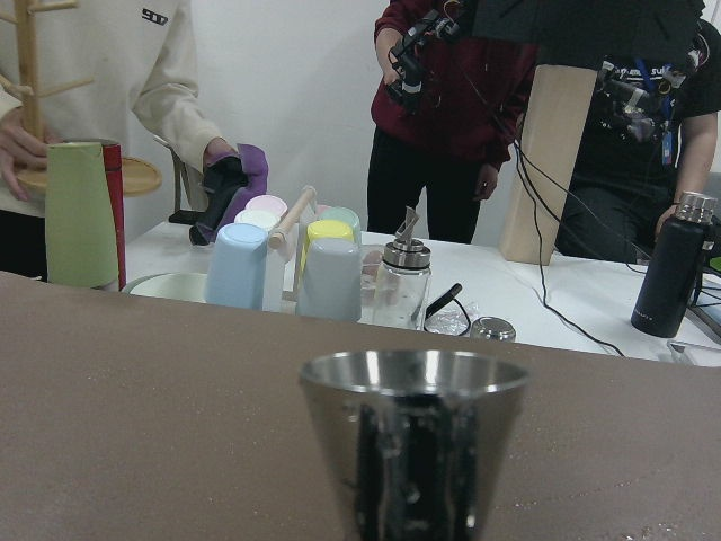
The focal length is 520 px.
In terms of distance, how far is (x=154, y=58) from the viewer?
2.829 feet

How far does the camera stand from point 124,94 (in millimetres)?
842

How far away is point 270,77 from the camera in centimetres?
218.0

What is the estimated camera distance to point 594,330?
2.705ft

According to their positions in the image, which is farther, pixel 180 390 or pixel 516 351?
pixel 516 351

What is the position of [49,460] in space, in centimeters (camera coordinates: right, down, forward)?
(-18.2, 10.9, 30.4)

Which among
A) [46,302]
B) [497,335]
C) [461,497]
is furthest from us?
[497,335]

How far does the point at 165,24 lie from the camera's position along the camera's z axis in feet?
2.81

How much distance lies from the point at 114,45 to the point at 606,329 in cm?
88.7

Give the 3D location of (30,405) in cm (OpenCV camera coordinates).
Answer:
(-21.9, 8.8, 34.7)

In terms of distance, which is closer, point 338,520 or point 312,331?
point 338,520

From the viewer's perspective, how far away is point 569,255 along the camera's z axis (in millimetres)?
1287

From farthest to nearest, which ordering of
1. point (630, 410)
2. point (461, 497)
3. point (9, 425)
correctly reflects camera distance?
point (630, 410)
point (9, 425)
point (461, 497)

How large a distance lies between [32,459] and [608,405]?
1.365 feet

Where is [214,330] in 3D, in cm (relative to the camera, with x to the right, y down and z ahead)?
(-13.1, 5.1, 46.9)

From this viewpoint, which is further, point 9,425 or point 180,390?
point 180,390

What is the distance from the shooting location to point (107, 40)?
79.3cm

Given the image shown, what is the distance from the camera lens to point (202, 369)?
0.41 meters

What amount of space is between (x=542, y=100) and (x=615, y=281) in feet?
1.28

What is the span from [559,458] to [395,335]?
0.19m

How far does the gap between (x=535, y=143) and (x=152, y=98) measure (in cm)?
70.8

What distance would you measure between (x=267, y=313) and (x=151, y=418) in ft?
0.58

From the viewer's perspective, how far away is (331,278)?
544 mm
